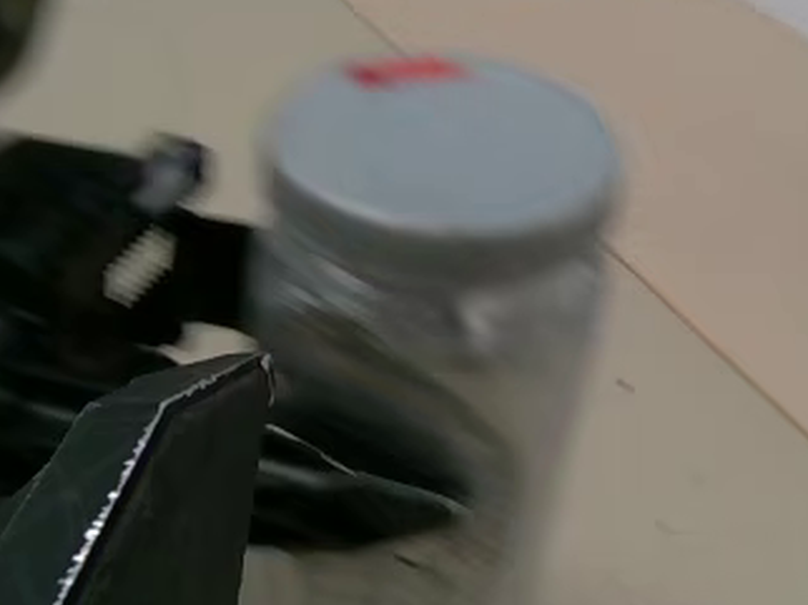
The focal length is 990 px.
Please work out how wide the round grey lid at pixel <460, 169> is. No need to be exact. 2 in
